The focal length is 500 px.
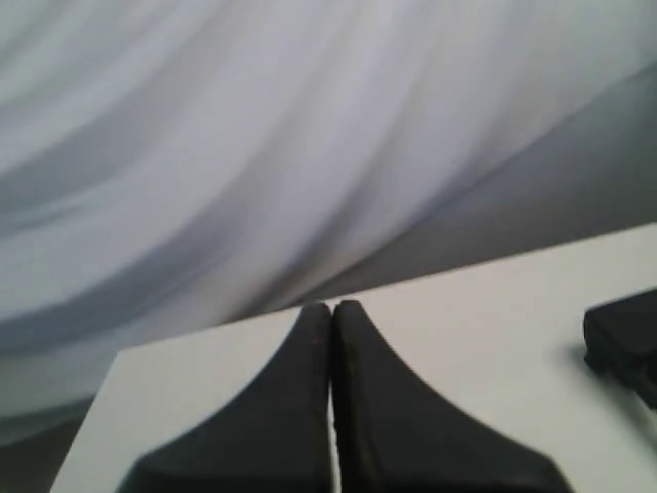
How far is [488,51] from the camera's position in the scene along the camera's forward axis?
2.921 feet

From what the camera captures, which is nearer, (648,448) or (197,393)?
(648,448)

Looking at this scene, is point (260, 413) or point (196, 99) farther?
point (196, 99)

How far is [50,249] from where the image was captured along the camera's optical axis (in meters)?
1.022

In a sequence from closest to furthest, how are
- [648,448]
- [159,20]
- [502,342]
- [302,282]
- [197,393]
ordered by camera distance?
1. [648,448]
2. [502,342]
3. [197,393]
4. [159,20]
5. [302,282]

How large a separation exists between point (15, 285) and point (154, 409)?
53.8cm

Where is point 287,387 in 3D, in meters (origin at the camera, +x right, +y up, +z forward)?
(-0.006, -0.025, 0.078)

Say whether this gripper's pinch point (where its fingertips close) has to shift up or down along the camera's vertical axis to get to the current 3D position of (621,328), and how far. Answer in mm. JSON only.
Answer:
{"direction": "down", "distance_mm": 77}

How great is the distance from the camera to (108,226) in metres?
1.004

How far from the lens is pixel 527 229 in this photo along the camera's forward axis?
107.0 centimetres

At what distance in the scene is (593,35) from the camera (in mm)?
889

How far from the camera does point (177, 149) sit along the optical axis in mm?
943

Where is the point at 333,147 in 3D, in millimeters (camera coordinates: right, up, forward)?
(12, 144, 952)

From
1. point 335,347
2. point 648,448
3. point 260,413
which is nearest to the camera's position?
point 260,413

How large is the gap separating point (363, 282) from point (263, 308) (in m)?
0.230

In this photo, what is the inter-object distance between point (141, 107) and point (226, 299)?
0.434m

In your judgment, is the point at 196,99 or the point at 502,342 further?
the point at 196,99

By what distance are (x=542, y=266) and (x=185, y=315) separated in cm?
74.5

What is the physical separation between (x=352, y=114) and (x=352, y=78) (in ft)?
0.209

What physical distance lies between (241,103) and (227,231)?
0.879 feet

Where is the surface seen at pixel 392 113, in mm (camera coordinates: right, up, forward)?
(121, 202, 928)

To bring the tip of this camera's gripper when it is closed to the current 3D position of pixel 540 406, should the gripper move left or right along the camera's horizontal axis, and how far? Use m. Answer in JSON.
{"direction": "right", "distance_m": 0.229}

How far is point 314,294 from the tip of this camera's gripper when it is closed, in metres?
1.001

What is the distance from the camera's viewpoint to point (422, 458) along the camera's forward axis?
56mm

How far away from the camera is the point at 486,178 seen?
1.005 meters

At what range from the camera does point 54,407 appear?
4.018 feet

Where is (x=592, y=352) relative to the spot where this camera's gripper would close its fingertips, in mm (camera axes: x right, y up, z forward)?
(288, -109, 437)
